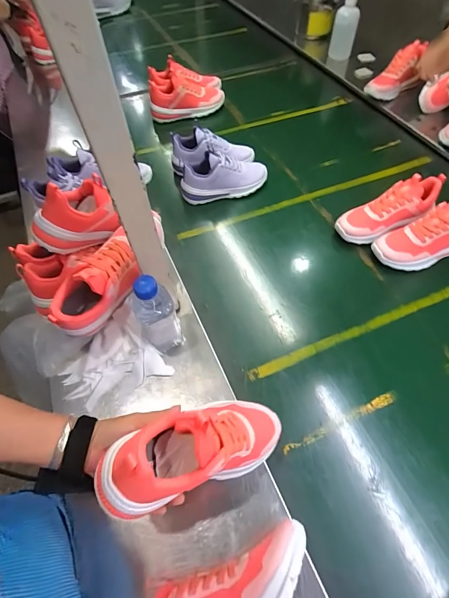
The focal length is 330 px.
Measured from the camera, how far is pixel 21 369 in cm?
61.1

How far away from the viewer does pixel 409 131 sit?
35.02 inches

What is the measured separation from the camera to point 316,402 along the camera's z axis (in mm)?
543

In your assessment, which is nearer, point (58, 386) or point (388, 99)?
point (58, 386)

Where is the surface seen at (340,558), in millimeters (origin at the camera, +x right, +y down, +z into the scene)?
(148, 325, 439)

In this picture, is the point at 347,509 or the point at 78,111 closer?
the point at 78,111

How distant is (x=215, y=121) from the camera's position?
0.980 metres

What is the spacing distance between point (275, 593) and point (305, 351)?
330mm

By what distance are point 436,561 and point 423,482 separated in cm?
8.7

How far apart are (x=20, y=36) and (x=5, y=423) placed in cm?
136.4

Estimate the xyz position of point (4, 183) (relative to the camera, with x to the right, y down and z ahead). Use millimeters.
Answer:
(-1022, -543, 1508)

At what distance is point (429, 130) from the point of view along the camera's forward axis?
876 mm

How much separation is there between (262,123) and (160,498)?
0.984m

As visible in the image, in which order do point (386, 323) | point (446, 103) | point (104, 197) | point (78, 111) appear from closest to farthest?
point (78, 111)
point (104, 197)
point (386, 323)
point (446, 103)

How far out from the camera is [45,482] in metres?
0.396

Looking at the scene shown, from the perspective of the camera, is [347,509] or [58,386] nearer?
[347,509]

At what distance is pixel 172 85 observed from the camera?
88.4 centimetres

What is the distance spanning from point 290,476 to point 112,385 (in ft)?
0.997

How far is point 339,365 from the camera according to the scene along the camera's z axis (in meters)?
0.572

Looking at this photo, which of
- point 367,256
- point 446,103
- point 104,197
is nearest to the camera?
point 104,197

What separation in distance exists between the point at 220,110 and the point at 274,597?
106.9cm

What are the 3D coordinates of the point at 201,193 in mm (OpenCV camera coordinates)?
(-52, -251, 759)

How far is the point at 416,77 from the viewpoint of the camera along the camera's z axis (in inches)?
36.47
